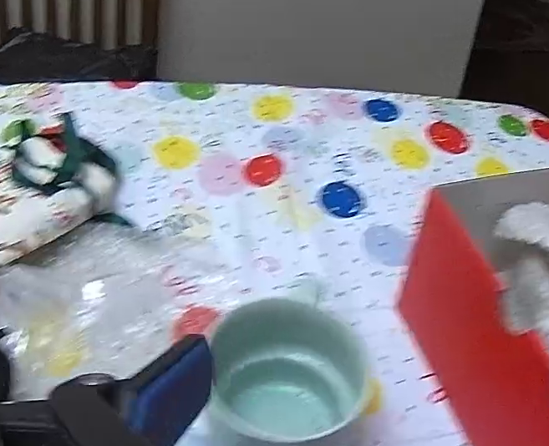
Operator: Now determine: the spot at (424, 238) or the spot at (53, 93), which is farther from the camera?
Robot: The spot at (53, 93)
Operator: depth from camera for the spot at (273, 428)
Robot: 14.1 inches
Operator: Depth difference? the spot at (510, 44) vs. the spot at (233, 171).
Robot: 80.3 inches
Operator: Guess how far the spot at (410, 30) is from the lens.
Robot: 54.4 inches
Operator: What's the distance from my viewpoint to the spot at (358, 271)?
Robot: 18.4 inches
Operator: Let me check the distance from the spot at (358, 271) to the spot at (233, 171).
Robot: 5.9 inches
Operator: Straight-line distance, the spot at (410, 30) to the spot at (424, 238)?
Robot: 44.0 inches
